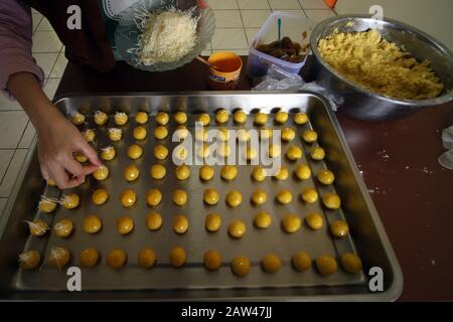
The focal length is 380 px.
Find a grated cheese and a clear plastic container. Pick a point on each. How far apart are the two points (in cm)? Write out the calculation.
Grated cheese: pixel (167, 36), depth ≈ 65.7 cm
Clear plastic container: pixel (271, 35), depth ≈ 77.7 cm
Gap in the image plane ≈ 19.7 cm
Depth gap = 77.7 − 65.7 = 12.0 cm
Distance = √(gap in the image plane² + depth gap²) = √(19.7² + 12.0²) = 23.1 cm
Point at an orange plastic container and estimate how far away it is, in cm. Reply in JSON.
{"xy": [224, 70], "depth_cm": 69.0}
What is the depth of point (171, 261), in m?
0.561
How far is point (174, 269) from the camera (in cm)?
56.0
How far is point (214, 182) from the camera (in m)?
0.650
